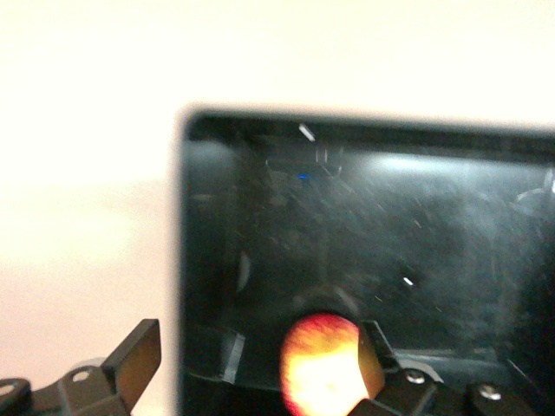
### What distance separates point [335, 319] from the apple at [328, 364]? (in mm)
Somewhere around 40 millimetres.

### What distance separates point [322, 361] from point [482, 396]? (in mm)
Somewhere around 147 millimetres.

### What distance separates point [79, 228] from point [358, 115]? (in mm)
Somewhere around 257 millimetres.

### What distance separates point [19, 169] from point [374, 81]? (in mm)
Somewhere around 308 millimetres.

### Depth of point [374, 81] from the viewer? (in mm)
Around 254 millimetres.

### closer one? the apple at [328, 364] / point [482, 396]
That would be point [482, 396].

